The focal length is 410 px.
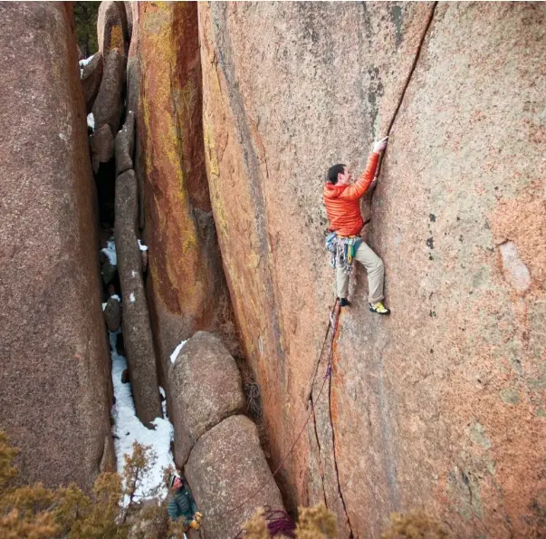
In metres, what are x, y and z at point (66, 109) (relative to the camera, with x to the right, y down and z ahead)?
(-4.40, -3.42, 8.73)

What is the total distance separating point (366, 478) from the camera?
5.30 meters

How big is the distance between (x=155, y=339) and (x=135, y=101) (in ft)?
21.0

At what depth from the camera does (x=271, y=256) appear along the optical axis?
7.11 metres

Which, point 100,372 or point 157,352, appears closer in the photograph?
point 100,372

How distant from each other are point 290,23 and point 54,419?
296 inches

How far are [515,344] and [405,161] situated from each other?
6.67 ft

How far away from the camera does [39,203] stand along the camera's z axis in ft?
25.6

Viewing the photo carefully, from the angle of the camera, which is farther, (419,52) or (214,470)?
(214,470)

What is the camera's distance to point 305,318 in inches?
248

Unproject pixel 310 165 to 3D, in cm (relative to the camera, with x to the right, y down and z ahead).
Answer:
(51, -142, 558)

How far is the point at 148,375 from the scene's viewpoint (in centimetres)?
983

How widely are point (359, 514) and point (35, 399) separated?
5707 mm

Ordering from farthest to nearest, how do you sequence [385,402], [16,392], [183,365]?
[183,365] > [16,392] > [385,402]

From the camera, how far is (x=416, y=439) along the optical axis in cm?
441

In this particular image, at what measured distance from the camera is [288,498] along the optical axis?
298 inches

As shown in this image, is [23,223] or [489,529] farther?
[23,223]

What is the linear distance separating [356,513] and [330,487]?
61 cm

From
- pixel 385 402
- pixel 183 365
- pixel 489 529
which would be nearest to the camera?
pixel 489 529

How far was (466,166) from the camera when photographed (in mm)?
3652

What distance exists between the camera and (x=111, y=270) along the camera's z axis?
35.0 feet

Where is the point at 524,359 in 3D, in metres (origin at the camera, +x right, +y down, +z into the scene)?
(2.06, 0.73, 3.35)

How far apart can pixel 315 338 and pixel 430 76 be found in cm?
371
